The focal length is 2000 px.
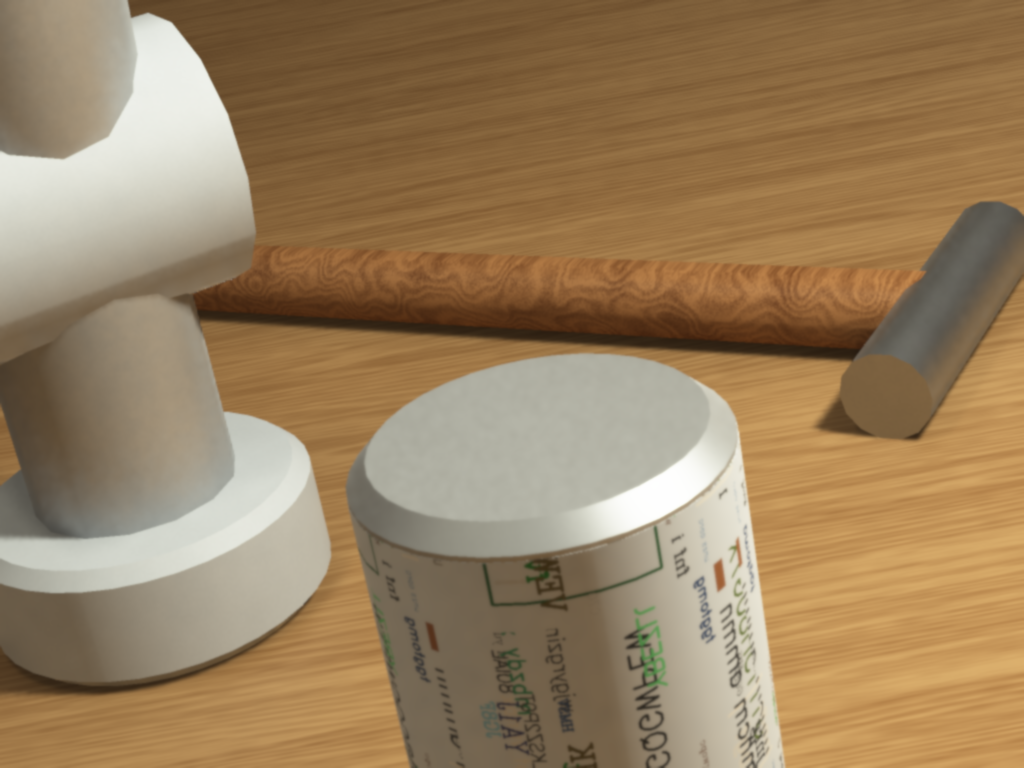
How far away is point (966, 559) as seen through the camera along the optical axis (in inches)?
19.69

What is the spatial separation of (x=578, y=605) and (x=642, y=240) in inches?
16.89

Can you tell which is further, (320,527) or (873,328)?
(873,328)

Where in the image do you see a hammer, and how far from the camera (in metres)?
[683, 303], 0.626 metres

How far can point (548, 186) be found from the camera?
795 mm

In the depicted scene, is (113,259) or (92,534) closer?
(113,259)

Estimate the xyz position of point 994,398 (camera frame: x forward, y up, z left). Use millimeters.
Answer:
(573, -4, -138)

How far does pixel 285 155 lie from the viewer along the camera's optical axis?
2.917 ft

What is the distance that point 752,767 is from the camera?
33.8 cm

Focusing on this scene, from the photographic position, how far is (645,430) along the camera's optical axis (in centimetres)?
32.5

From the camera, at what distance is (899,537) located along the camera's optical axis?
515 mm

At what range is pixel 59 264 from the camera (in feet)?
1.548

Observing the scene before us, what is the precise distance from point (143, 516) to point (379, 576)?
20.2cm

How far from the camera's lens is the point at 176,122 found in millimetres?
480

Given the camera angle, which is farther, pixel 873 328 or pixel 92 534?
pixel 873 328

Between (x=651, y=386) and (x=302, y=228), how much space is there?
0.477 metres

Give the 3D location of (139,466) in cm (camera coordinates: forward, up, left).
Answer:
(50.7, -2.1, 9.4)

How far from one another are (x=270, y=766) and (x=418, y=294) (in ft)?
0.777
